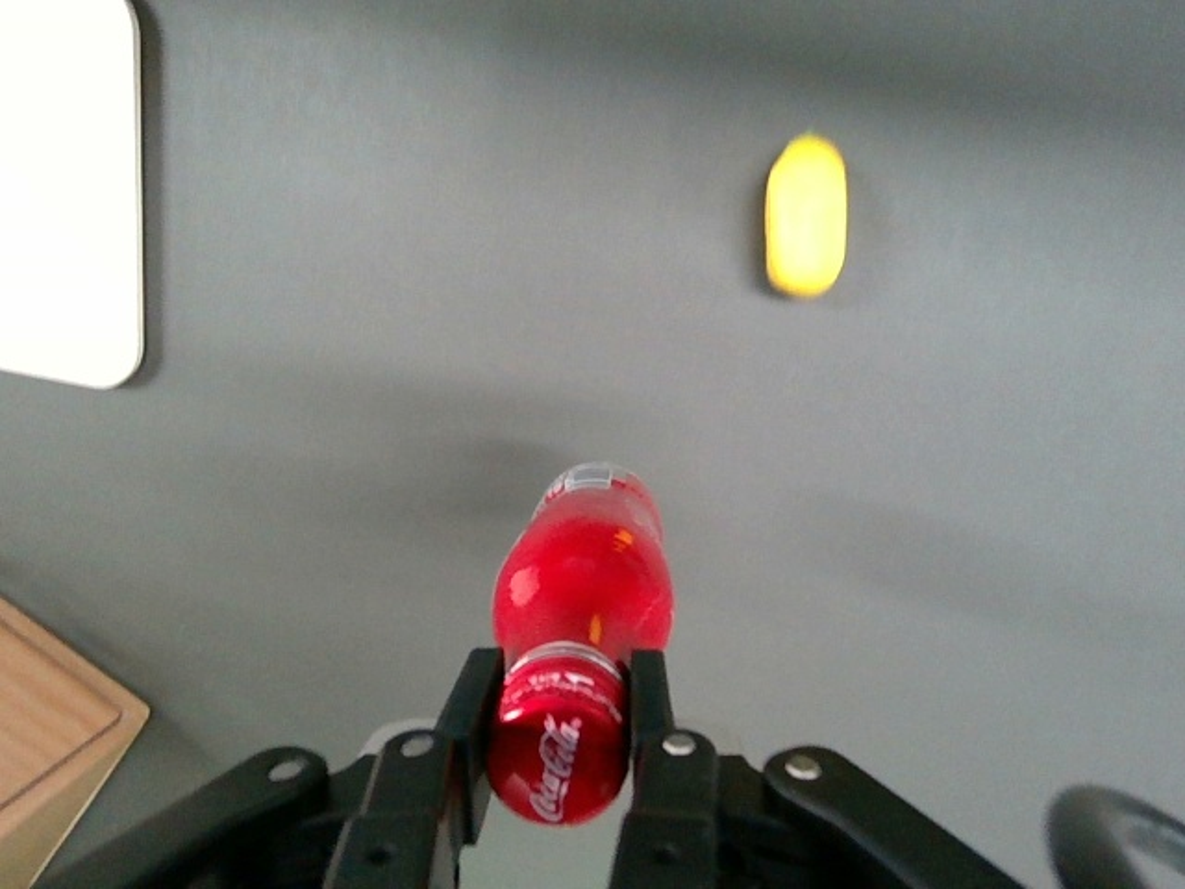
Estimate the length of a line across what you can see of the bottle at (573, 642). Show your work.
Physical span ≈ 4.0 cm
Endpoints: (497, 640), (662, 646)
Apparent span = √((662 − 497)² + (646 − 640)²) = 165 px
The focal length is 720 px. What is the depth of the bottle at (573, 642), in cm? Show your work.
Distance from the camera = focal length × physical span / apparent span = 720 × 4.0 / 165 = 17.5 cm
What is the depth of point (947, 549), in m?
0.472
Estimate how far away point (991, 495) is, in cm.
46.0
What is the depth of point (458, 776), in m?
0.113
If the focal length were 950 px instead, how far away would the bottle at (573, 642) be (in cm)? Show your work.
Distance from the camera = focal length × physical span / apparent span = 950 × 4.0 / 165 = 23.0 cm
